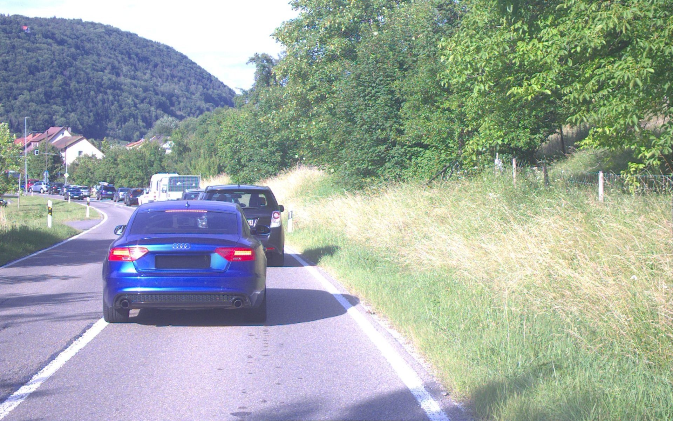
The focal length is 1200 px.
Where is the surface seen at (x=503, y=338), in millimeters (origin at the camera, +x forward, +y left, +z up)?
(10949, -1544, -1192)

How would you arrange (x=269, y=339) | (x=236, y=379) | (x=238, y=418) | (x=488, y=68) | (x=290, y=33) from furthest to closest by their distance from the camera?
(x=290, y=33)
(x=488, y=68)
(x=269, y=339)
(x=236, y=379)
(x=238, y=418)

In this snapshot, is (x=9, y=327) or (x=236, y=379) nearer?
(x=236, y=379)

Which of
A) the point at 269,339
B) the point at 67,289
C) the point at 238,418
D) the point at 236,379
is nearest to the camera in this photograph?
the point at 238,418

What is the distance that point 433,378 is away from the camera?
993 cm

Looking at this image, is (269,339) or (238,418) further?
(269,339)

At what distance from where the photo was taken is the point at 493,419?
7908mm

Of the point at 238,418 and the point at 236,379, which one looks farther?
the point at 236,379

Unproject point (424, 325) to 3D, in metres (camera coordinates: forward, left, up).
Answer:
(12.88, -0.97, -1.27)

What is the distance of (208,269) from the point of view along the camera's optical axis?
41.5 ft

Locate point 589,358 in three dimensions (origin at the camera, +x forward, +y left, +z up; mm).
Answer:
(9504, -2019, -1196)

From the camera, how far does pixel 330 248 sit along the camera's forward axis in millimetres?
27657

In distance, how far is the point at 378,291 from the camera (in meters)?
17.1

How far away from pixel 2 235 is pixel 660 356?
2294 cm

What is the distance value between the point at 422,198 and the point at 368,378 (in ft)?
84.8

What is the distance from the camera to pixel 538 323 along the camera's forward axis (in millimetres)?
12406

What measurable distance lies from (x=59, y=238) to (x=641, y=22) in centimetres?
1906

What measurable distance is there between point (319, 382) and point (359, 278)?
982 cm

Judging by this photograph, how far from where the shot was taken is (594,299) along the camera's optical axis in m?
11.4

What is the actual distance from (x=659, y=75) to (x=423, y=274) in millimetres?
4620

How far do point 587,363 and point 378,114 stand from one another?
35.7 metres

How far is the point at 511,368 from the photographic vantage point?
9648mm

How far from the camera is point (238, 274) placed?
12.6 meters
